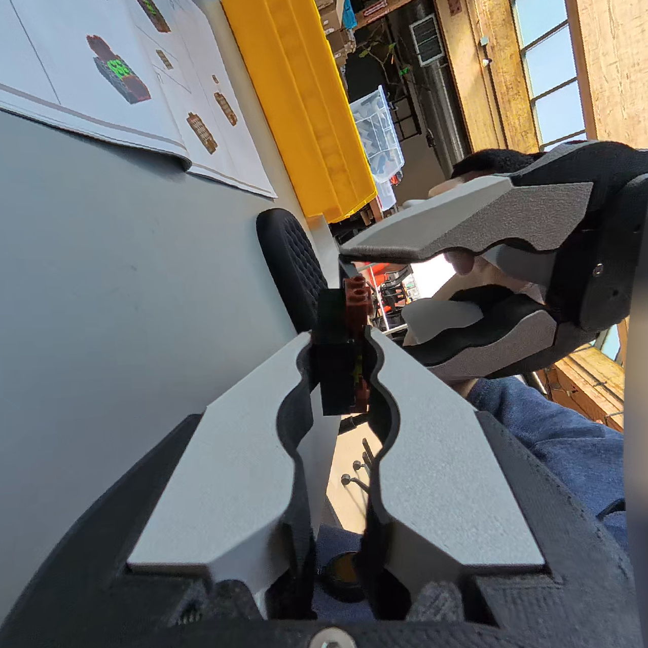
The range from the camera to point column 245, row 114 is 18.4 inches.
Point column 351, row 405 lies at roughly 5.4 inches from the camera.
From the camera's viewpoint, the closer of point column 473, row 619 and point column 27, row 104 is point column 473, row 619.
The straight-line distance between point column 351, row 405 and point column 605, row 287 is 5.3 inches.
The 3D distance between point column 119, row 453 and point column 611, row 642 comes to 5.5 inches.
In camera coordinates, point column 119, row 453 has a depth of 5.4 inches.
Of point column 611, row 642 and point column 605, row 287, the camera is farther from point column 605, row 287.
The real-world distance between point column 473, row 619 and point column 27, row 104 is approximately 8.1 inches.
